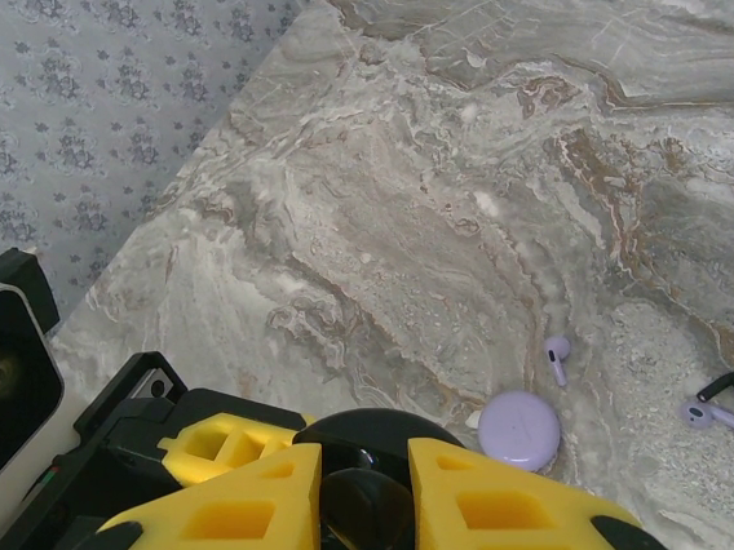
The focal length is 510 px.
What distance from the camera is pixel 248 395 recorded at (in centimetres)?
44.2

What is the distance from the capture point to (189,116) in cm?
71.6

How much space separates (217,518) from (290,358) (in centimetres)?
37.4

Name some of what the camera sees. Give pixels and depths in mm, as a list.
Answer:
- lavender earbud [701, 416]: 274 mm
- bench [461, 183]: 443 mm
- pale lavender disc [520, 426]: 309 mm

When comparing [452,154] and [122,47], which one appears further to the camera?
[122,47]

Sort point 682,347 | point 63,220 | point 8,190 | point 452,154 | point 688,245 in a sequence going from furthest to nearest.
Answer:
1. point 63,220
2. point 8,190
3. point 452,154
4. point 688,245
5. point 682,347

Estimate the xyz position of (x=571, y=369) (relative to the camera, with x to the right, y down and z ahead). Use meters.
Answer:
(0.134, 0.062, 0.330)

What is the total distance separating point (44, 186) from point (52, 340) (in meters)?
0.192

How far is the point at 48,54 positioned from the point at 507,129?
1.716 feet

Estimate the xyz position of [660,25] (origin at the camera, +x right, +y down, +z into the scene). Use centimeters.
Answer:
(24.7, -21.0, 42.2)

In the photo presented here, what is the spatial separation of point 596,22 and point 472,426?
1.236 ft

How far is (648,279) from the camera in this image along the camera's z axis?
334mm

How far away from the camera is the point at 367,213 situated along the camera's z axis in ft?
1.569

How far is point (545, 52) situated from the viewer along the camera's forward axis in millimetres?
468

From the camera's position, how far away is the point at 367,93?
56.3 cm

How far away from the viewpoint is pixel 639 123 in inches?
15.32

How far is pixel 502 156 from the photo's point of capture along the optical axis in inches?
17.16

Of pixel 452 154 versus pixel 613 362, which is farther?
pixel 452 154
